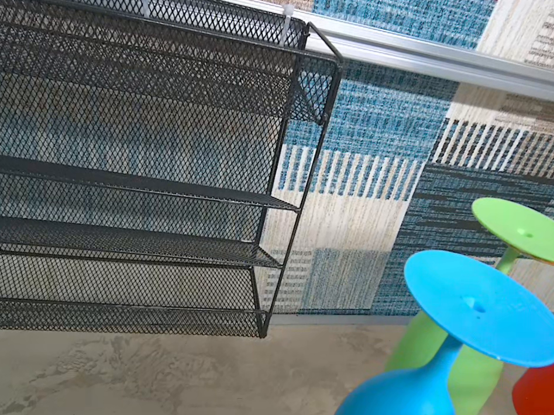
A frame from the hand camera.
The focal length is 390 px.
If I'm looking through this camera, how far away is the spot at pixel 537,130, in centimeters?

58.0 centimeters

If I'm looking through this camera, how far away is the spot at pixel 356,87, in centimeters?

49.5 centimeters

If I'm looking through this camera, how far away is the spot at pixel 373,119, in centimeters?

52.1 centimeters

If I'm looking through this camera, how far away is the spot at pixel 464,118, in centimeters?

54.7 centimeters

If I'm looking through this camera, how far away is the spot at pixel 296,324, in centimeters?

61.2 centimeters

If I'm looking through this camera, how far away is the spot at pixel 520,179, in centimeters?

62.0 centimeters

